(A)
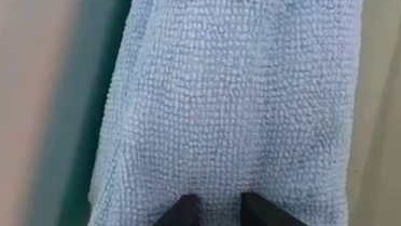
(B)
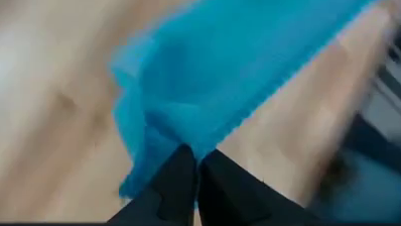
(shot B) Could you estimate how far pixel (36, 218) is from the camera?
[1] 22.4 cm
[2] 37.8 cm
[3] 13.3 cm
[2] 37.8 cm
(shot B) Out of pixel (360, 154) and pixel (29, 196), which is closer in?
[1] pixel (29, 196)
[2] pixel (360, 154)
[1] pixel (29, 196)
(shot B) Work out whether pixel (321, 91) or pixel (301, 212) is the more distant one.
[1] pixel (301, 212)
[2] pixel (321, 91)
[2] pixel (321, 91)
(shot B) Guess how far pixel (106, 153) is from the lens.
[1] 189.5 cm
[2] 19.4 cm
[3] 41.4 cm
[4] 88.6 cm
[3] 41.4 cm
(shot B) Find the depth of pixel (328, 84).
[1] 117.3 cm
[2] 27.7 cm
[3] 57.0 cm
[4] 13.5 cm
[3] 57.0 cm
